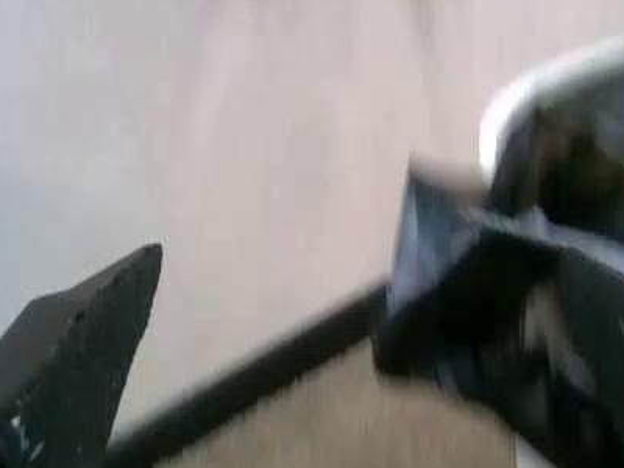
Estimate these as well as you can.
Say the depth of the spot at (259, 255). Give it in m.

0.549 m

Range to the spot at (180, 138), in m?

0.483 m

How much farther into the scene does the spot at (281, 325) lie than the spot at (442, 460), in m?

0.076 m

What's the z-distance of the spot at (331, 364) from the camera, in m?

0.621 m

Find the distance between the spot at (178, 317) and the camera. Give it in m.

0.524 m

Depth reading at the spot at (276, 156), in m?

0.532 m

